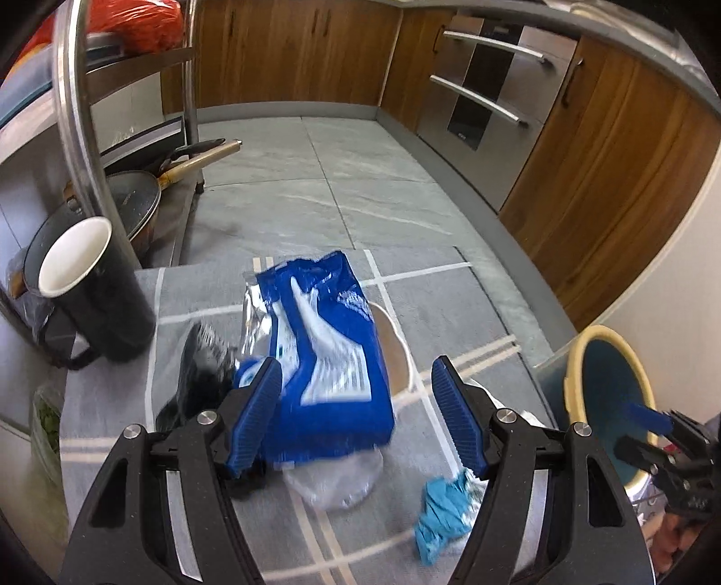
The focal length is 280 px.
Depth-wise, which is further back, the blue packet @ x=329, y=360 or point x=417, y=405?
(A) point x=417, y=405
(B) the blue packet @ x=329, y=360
(A)
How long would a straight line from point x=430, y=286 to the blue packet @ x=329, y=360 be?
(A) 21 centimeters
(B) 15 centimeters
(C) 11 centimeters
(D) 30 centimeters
(A)
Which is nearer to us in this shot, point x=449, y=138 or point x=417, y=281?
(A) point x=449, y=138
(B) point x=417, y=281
(B)
